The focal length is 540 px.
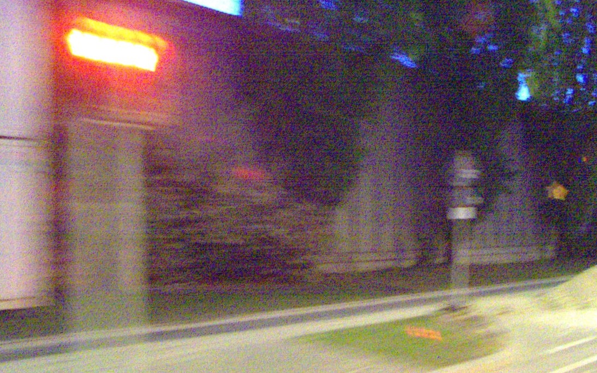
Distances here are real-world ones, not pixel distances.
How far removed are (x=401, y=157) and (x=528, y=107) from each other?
984cm

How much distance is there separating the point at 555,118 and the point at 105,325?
24.3 m

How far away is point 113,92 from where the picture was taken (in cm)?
415

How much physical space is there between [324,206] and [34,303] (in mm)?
8388

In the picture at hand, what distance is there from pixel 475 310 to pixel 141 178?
812 centimetres

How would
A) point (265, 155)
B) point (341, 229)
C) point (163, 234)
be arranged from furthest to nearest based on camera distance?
point (341, 229) > point (265, 155) > point (163, 234)

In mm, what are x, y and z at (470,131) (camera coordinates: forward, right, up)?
(20042, 6360, 1947)

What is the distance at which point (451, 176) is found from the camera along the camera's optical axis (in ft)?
34.7

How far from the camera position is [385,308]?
413 inches

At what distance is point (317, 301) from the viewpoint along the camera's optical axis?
1129 cm

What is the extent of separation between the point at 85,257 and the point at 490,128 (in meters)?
14.5

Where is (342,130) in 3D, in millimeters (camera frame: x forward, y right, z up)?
(15754, 1276, 1554)

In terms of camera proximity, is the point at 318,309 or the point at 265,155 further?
the point at 265,155

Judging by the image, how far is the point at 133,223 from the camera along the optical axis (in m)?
12.3

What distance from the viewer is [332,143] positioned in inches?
618

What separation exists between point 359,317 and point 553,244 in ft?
76.1

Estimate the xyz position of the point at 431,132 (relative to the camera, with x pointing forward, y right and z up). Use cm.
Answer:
(2131, 525, 202)

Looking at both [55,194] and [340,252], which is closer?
[55,194]

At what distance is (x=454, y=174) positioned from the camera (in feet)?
34.7

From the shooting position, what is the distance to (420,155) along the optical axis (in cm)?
2218

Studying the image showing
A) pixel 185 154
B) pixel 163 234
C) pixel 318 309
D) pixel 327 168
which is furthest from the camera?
pixel 327 168

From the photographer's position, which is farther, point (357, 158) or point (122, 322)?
point (357, 158)

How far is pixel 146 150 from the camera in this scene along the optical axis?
12752 mm
